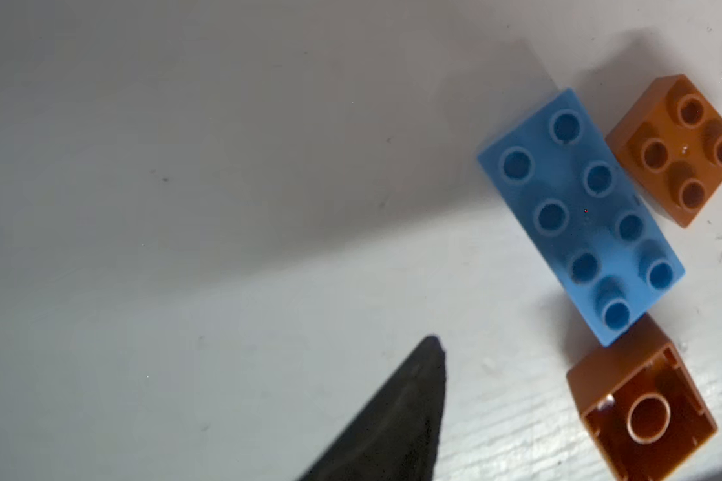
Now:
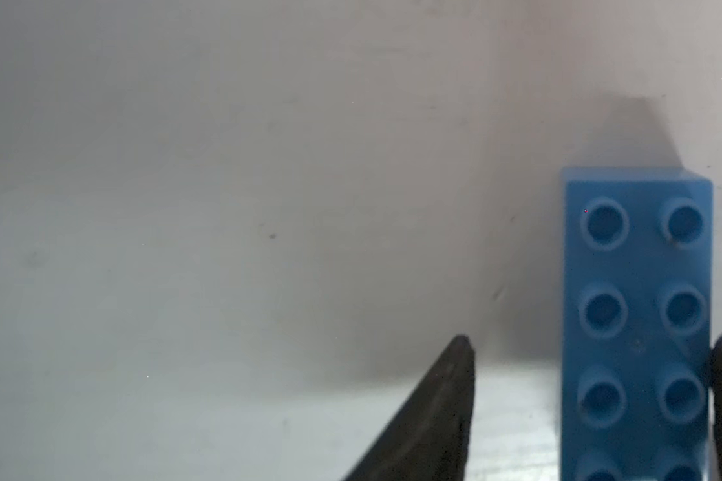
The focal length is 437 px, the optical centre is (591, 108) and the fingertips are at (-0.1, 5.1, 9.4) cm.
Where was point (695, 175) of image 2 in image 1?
[564, 90]
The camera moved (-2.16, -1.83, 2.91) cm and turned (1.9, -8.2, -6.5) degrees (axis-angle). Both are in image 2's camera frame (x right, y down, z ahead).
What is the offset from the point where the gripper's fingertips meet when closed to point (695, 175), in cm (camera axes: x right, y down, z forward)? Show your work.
Match in image 1: (564, 90)
Lens distortion: small
Corrected for the turn = (564, 90) rotated by (-1.9, 8.2, 6.5) degrees = (628, 105)
Disparity in y = 105 - 175 = -70 px
Pixels from centre = 105 - 108 = -3 px
Depth = (focal length * move down - pixels from centre * move ahead) / disparity = (437 * (-1.83) - (-3) * 2.91) / (-70) = (-799.71 - (-8.73)) / (-70) = -790.98 / (-70) = 11.3 cm
Right of the camera = (x - centre x) * depth / focal length = (695 - 591) * 11.3 / 437 = 2.7 cm
Down from the camera = (y - centre y) * depth / focal length = (175 - 108) * 11.3 / 437 = 1.7 cm
From the fingertips = (right, down, depth) - fingertips = (2.7, 1.7, 11.3) - (-0.1, 5.1, 9.4) = (2.8, -3.4, 1.9) cm
Is that point where the fingertips would close? no
